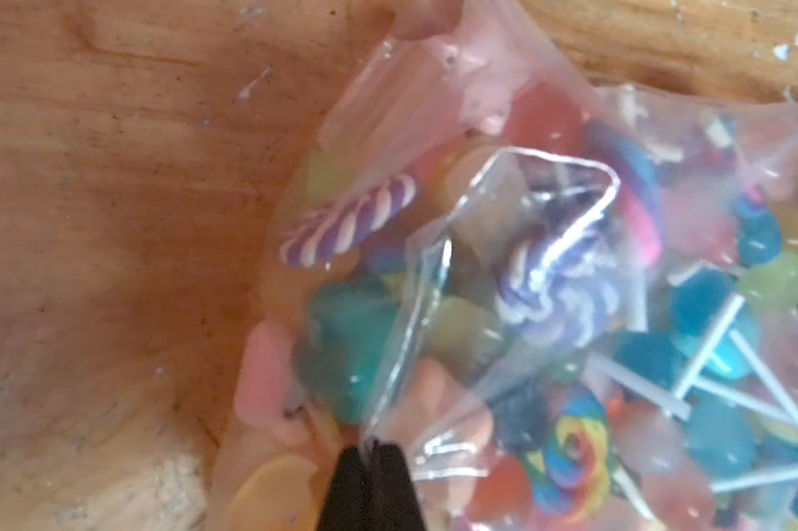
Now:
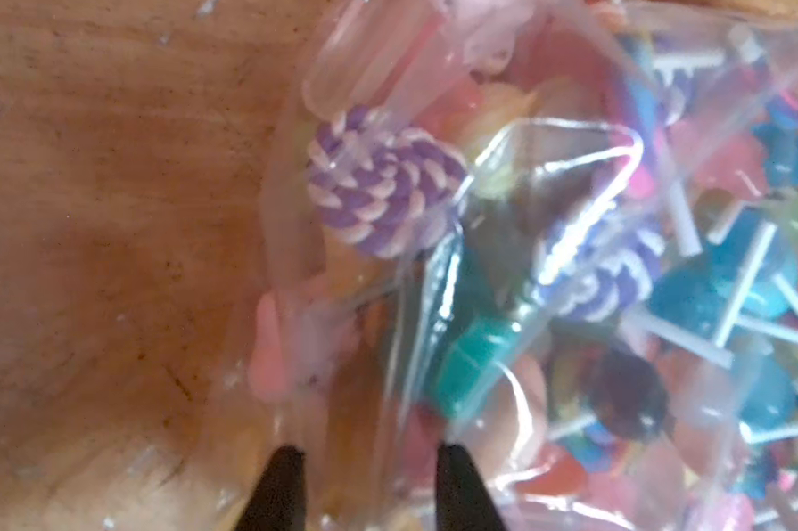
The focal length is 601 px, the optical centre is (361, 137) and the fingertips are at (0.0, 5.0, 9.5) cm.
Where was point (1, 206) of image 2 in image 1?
[60, 268]
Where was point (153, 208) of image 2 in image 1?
[192, 270]
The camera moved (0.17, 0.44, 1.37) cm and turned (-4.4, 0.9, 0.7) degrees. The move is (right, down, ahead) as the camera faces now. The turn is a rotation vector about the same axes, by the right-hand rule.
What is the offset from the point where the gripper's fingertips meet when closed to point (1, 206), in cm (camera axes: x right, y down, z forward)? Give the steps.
Match in image 1: (60, 268)
Lens distortion: small
Without the rotation = (60, 268) rotated by (4.4, -0.9, -0.7) degrees = (54, 225)
Shift in x = 54 - 1 = 53 px
Pixels from centre = 54 - 361 = -307 px
Depth = (focal length * move right - pixels from centre * move ahead) / shift = (601 * 0.17 - (-307) * 1.37) / 53 = (102.17 - (-420.59)) / 53 = 522.76 / 53 = 9.9 cm
Right of the camera = (x - centre x) * depth / focal length = (1 - 361) * 9.9 / 601 = -5.9 cm
Down from the camera = (y - centre y) * depth / focal length = (206 - 137) * 9.9 / 601 = 1.1 cm
Offset = (right, down, depth) - fingertips = (-5.9, 1.1, 9.9) - (0.0, 5.0, 9.5) = (-5.9, -3.9, 0.4) cm
Is that point where the fingertips would close? no
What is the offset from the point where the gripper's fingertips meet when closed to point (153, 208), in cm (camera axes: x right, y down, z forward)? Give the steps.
Match in image 1: (192, 270)
Lens distortion: small
Without the rotation = (192, 270) rotated by (4.4, -0.9, -0.7) degrees = (186, 225)
Shift in x = 186 - 153 = 33 px
Pixels from centre = 186 - 361 = -175 px
Depth = (focal length * move right - pixels from centre * move ahead) / shift = (601 * 0.17 - (-175) * 1.37) / 33 = (102.17 - (-239.75)) / 33 = 341.92 / 33 = 10.4 cm
Right of the camera = (x - centre x) * depth / focal length = (153 - 361) * 10.4 / 601 = -3.6 cm
Down from the camera = (y - centre y) * depth / focal length = (208 - 137) * 10.4 / 601 = 1.2 cm
Offset = (right, down, depth) - fingertips = (-3.6, 1.2, 10.4) - (0.0, 5.0, 9.5) = (-3.6, -3.8, 0.9) cm
Is that point where the fingertips would close? no
